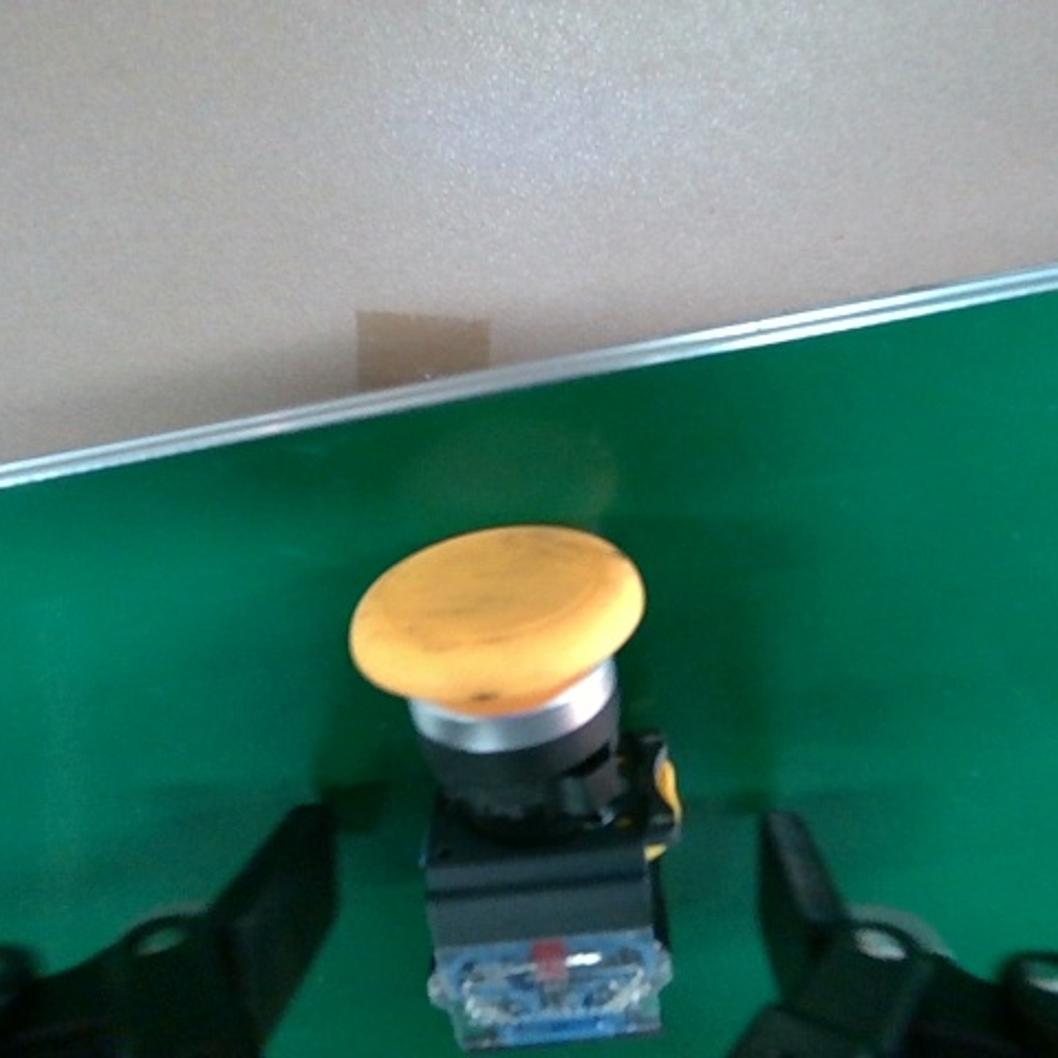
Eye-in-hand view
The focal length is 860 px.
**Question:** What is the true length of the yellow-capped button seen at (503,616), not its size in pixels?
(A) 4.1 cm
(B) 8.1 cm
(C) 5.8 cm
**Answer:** (A)

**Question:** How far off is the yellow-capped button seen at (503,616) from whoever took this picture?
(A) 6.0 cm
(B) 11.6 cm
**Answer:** (B)

